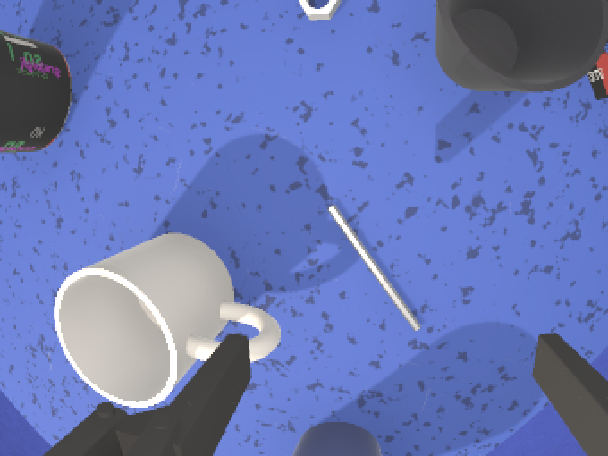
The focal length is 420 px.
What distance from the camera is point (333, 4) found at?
19.1cm

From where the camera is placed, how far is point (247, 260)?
0.236 meters

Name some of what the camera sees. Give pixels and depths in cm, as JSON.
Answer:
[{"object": "mug", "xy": [131, 335], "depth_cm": 22.8}]

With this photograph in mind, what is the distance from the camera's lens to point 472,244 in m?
0.212

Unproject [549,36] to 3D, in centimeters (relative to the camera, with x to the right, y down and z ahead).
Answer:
(11.0, -8.5, 15.0)

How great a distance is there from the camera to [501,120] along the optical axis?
19.7cm

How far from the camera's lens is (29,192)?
258 mm

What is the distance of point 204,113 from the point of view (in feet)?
0.734

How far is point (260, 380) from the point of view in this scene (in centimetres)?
25.0

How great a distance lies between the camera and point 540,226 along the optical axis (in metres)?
0.204
